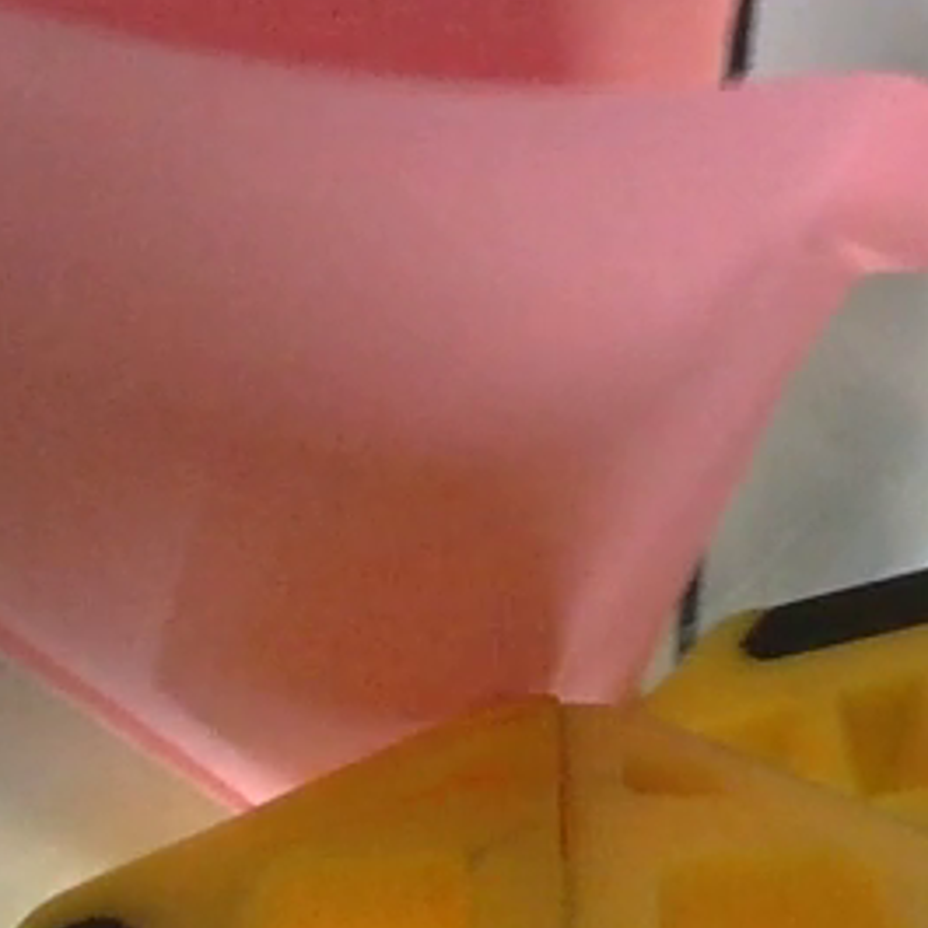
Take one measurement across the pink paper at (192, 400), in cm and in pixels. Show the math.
True size ≈ 4.1 cm
Edge pixels: (153, 739), (233, 61)
Size in pixels = √((233 − 153)² + (739 − 61)²) = 683 px
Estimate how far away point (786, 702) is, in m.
0.115
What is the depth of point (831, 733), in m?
0.113
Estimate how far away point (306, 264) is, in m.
0.081
